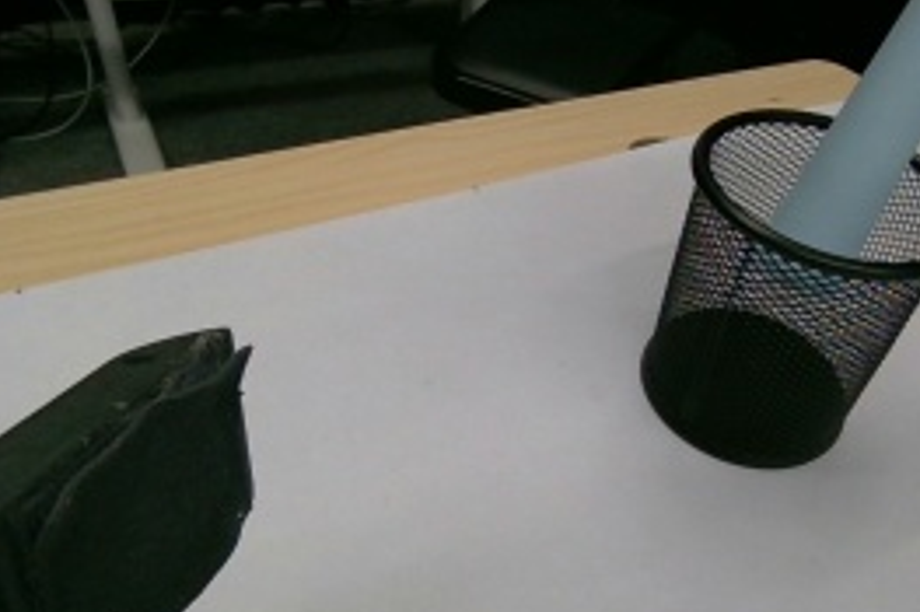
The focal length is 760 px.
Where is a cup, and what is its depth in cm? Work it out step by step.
Location: (785, 312)
Edge pixels: (681, 246), (892, 340)
Span in pixels = sqrt((892 - 681)^2 + (340 - 246)^2) = 231 px
True span ≈ 7.4 cm
Depth = focal length * true span / span in pixels = 760 * 7.4 / 231 = 24.3 cm
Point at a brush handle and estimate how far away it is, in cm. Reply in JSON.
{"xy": [830, 208], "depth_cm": 23.4}
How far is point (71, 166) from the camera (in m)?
1.393
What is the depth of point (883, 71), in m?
0.218
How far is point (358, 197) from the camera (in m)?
0.399
